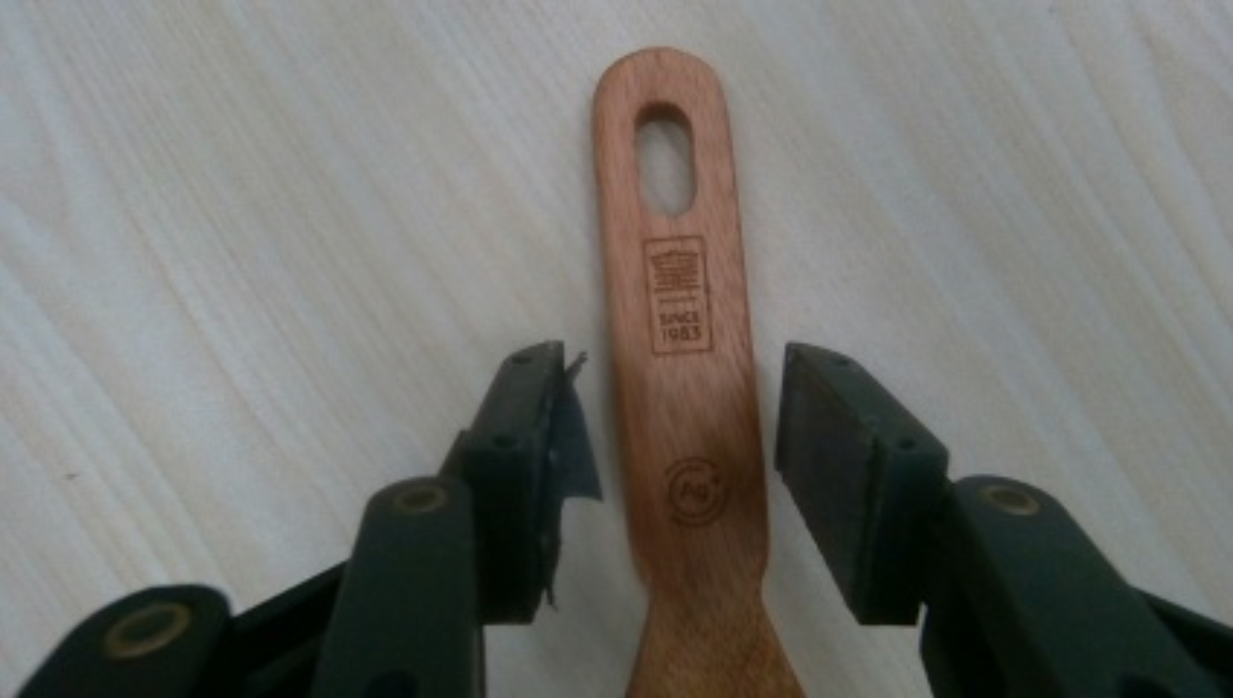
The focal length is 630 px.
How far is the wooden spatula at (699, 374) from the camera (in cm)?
11.1
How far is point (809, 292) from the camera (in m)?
0.125
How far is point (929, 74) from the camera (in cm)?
12.6
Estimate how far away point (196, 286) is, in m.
0.122
